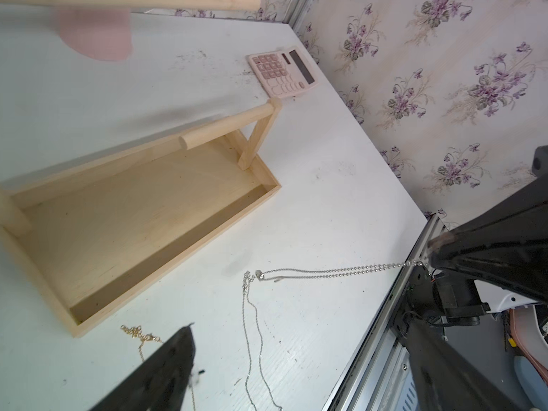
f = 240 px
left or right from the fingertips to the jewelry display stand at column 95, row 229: left
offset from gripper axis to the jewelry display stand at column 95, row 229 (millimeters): 251 left, 70 down
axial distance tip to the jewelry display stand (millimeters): 179
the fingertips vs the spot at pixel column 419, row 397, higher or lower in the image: higher
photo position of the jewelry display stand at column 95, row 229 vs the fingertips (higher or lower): higher
